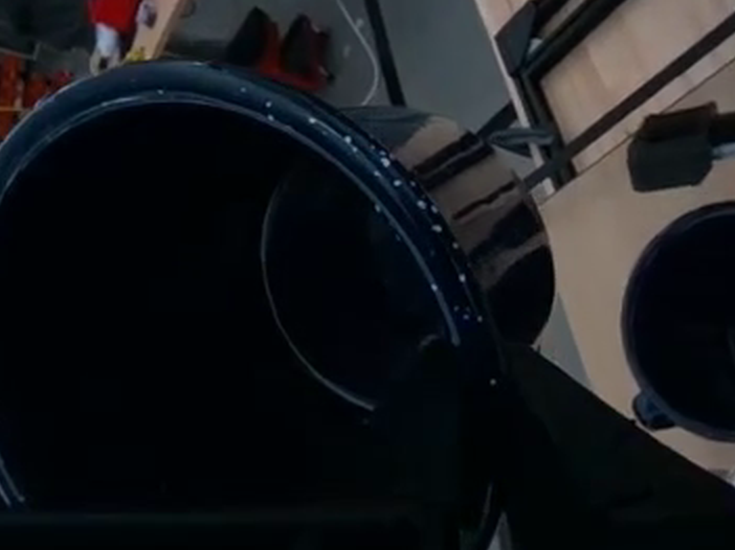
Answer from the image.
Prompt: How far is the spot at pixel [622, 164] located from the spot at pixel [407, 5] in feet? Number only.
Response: 7.8

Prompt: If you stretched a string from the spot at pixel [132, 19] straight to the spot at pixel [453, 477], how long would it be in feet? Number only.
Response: 9.5

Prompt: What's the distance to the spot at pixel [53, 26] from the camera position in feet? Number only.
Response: 9.1

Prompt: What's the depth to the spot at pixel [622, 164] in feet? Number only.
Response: 1.4

